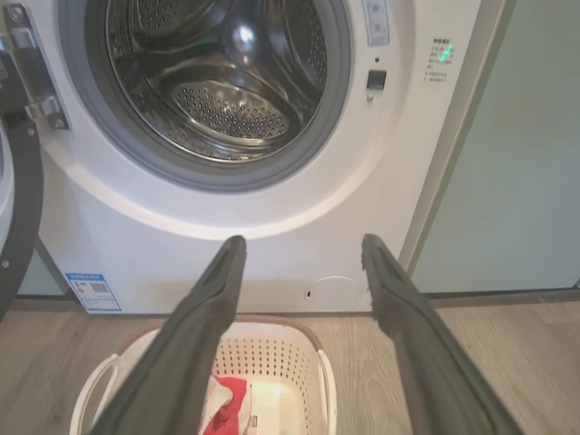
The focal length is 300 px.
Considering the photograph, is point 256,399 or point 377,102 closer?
point 377,102

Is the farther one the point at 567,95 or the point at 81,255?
the point at 81,255

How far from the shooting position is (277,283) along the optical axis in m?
0.565

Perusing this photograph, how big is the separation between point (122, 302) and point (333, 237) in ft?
1.404

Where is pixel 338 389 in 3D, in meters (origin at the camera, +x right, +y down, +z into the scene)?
(0.085, 0.307, 0.529)

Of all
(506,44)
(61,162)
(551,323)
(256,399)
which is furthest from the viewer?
(551,323)

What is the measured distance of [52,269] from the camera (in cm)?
54.7

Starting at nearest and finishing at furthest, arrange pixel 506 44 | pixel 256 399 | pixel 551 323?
pixel 506 44 < pixel 256 399 < pixel 551 323

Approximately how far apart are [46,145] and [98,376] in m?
0.306

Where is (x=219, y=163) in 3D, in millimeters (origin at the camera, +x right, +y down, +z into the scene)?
(-107, -83, 464)

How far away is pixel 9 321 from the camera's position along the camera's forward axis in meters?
0.652

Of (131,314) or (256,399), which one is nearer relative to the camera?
(256,399)

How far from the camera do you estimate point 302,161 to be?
42.7 centimetres

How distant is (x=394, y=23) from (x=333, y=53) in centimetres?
7.4

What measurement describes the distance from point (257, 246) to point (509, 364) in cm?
55.6

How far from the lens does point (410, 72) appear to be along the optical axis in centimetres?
33.3

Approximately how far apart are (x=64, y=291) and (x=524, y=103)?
819 mm

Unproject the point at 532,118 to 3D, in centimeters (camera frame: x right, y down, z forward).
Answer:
(33.0, -13.5, 37.2)

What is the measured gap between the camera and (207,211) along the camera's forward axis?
481 millimetres

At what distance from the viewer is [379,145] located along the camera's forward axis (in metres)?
0.399

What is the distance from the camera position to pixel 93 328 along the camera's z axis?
633mm

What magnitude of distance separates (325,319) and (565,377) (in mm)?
490

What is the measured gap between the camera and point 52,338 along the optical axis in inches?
24.29
